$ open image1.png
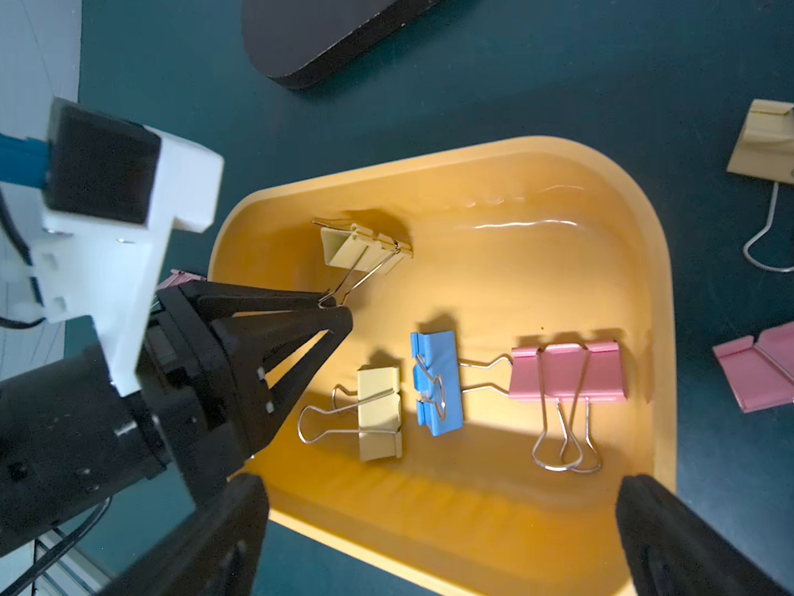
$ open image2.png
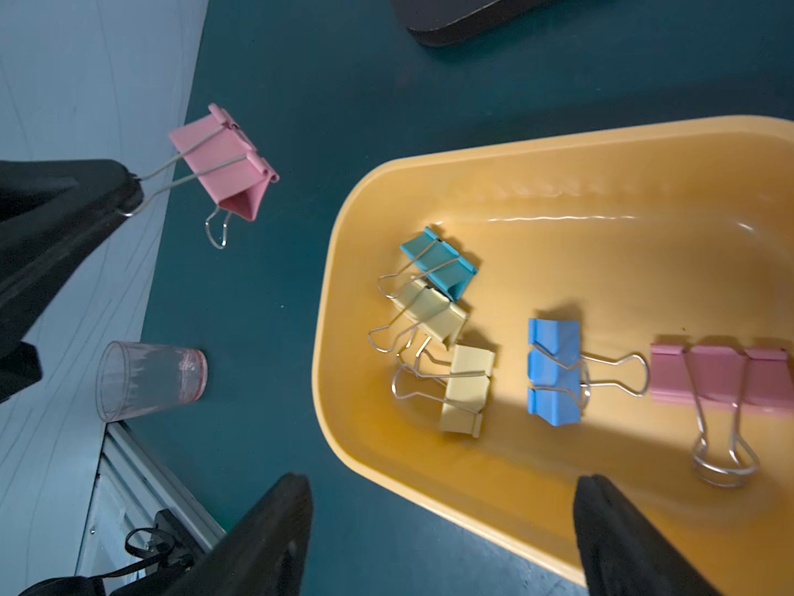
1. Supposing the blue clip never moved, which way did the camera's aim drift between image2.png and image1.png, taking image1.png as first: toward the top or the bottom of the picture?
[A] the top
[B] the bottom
B
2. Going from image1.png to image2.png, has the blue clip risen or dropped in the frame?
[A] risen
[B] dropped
A
